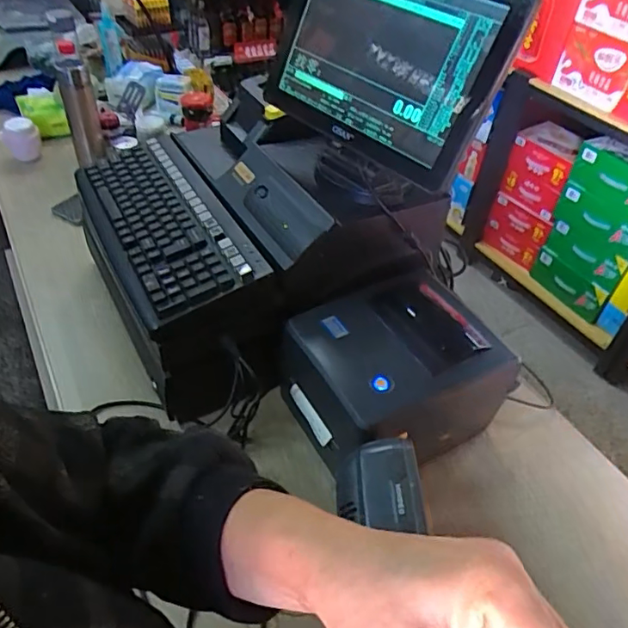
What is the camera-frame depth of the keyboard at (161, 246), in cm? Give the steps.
Edge pixels: (133, 148), (209, 303)
Physical size across the line of sight ≈ 23.3 cm
Apparent size = sqrt((209 - 133)^2 + (303 - 148)^2) = 173 px
Focal length ≈ 540 px
Distance = focal length * physical size / apparent size = 540 * 23.3 / 173 = 72.7 cm
